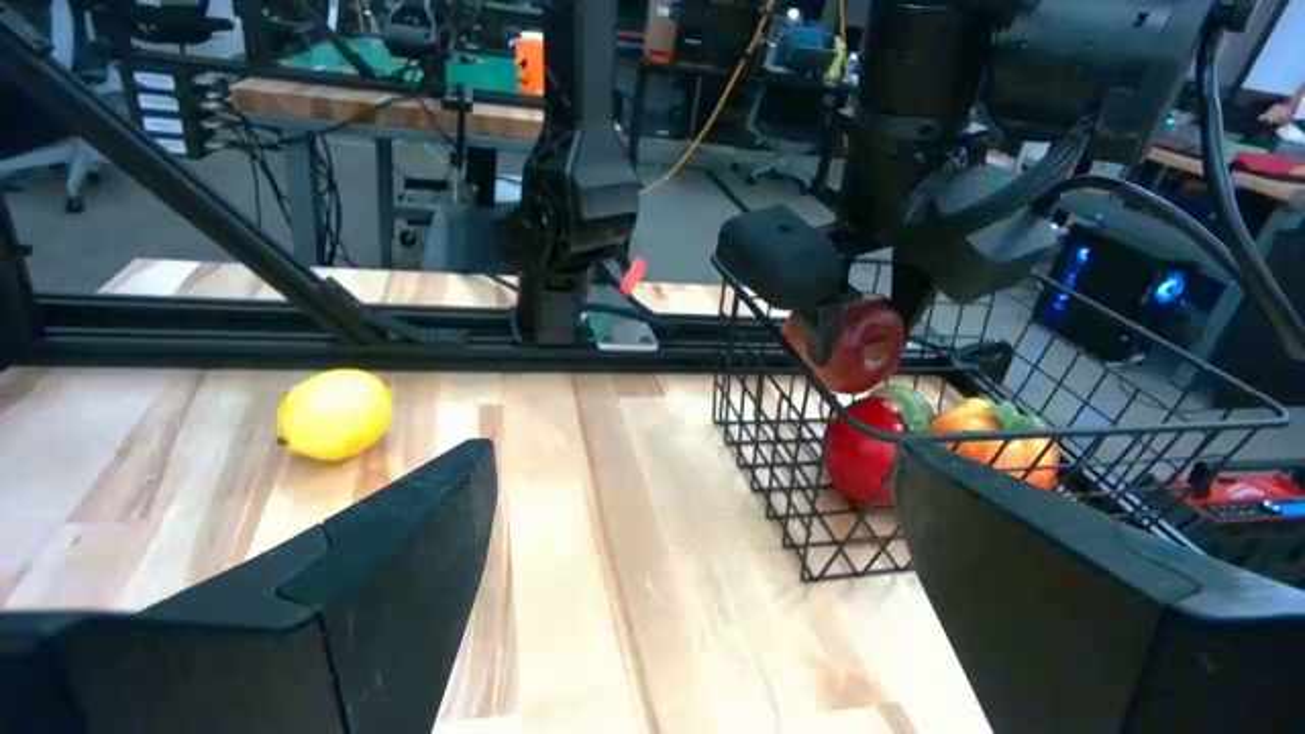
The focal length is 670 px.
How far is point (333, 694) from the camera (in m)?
0.06
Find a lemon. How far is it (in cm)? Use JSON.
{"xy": [337, 408], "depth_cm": 38.2}
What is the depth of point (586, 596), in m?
0.34
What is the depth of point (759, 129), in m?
3.94
